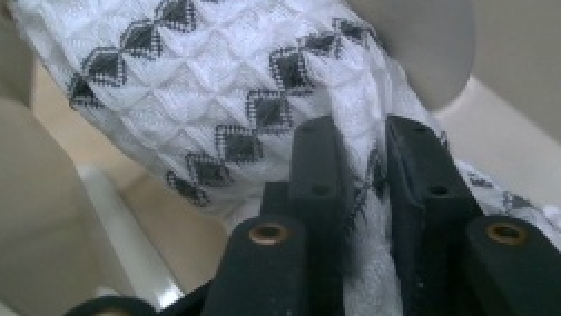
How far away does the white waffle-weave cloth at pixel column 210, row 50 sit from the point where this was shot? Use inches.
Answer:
It's roughly 4.1in from the lens.
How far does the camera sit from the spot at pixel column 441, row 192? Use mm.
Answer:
77mm or so.
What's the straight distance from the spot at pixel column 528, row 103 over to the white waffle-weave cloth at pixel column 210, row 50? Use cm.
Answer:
My estimate is 18.2cm.
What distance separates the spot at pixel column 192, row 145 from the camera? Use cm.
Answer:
The depth is 10.8cm.
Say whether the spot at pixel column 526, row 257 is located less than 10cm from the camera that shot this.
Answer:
yes
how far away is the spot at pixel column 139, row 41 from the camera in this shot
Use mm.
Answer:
Estimated at 104mm.
